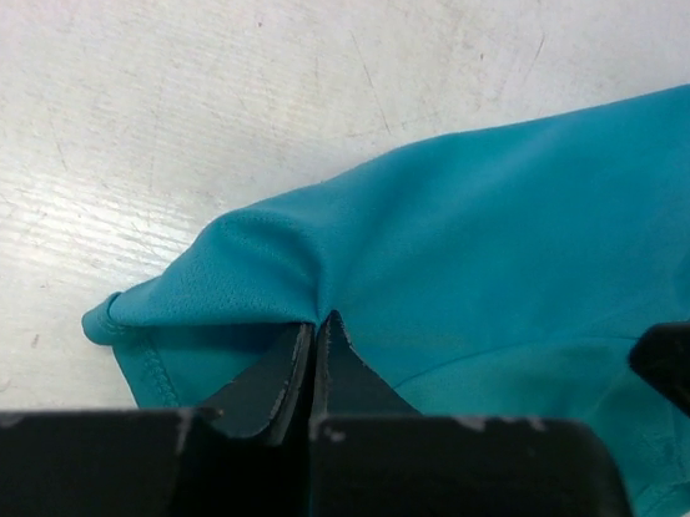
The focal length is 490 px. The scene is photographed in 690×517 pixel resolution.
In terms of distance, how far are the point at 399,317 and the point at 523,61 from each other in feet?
0.497

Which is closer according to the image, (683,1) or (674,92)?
(674,92)

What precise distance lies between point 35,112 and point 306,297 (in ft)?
0.402

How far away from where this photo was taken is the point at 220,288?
13.3 cm

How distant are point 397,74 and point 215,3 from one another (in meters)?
0.082

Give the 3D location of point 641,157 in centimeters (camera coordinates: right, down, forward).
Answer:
(14.3, -4.9, 23.7)

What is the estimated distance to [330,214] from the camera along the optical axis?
151mm

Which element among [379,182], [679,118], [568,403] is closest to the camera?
[379,182]

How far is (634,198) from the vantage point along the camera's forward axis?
0.229m

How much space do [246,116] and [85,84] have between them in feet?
0.195

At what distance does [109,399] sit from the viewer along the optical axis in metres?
0.165

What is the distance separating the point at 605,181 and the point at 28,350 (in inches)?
9.67

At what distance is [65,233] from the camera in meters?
0.169

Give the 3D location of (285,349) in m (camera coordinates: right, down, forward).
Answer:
(-0.013, 0.020, 0.107)

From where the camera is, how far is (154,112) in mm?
185

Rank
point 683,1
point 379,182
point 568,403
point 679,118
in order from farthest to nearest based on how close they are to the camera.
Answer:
point 683,1, point 679,118, point 568,403, point 379,182

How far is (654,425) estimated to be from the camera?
0.194m

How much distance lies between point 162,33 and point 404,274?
0.133 meters

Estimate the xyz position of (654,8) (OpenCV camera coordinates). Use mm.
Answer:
(176, -143, 281)

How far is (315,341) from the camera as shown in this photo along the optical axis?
0.374ft

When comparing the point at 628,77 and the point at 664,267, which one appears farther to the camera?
the point at 628,77

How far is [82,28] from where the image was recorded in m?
0.181

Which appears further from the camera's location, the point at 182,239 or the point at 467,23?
the point at 467,23
